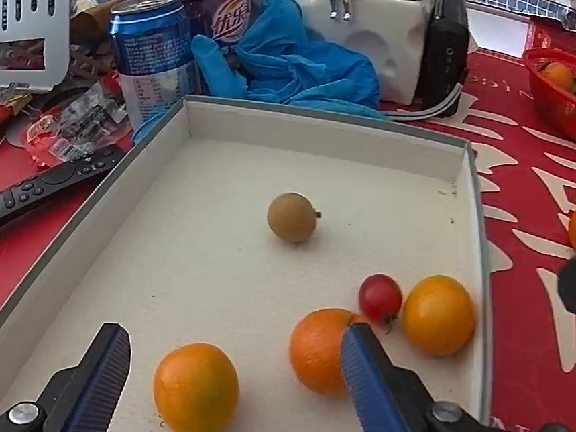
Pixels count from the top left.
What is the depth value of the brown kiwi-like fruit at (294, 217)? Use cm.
About 21.5 cm.

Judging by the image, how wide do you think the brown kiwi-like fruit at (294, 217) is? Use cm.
About 2.8 cm.

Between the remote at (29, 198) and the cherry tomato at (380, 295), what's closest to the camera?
The cherry tomato.

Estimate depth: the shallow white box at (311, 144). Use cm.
About 28.4 cm.

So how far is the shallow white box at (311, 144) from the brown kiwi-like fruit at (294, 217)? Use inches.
About 3.5 in.

